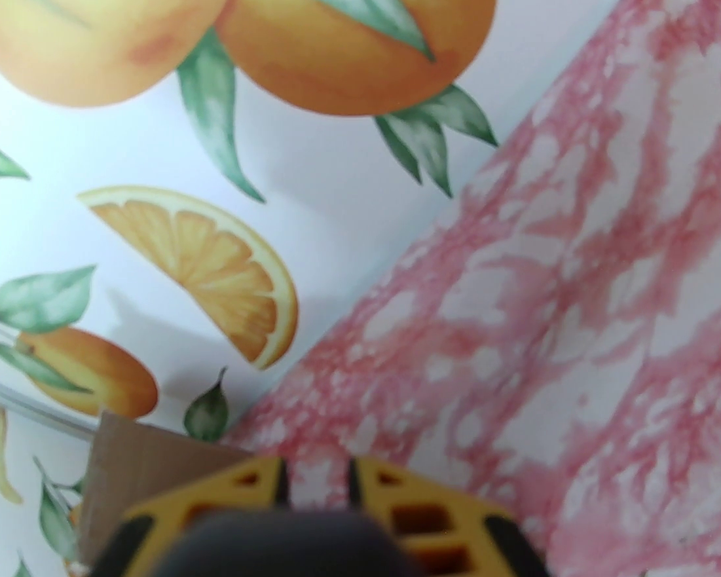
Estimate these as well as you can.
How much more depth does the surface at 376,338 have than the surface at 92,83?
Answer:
6.3 inches
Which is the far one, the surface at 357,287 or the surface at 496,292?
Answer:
The surface at 357,287
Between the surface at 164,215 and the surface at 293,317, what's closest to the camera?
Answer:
The surface at 164,215
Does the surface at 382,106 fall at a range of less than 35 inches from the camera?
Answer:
Yes
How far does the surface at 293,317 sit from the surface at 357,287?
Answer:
3.9 inches
